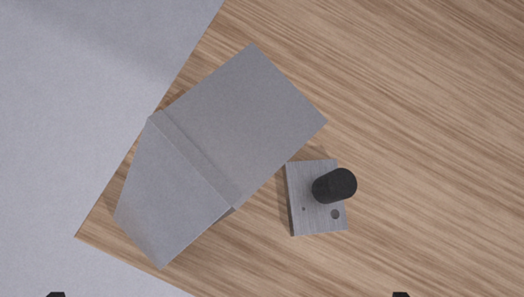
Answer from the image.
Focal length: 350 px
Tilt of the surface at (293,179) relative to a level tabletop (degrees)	0
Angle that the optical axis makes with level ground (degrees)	70
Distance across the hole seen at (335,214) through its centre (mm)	13
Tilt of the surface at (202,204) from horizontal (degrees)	71
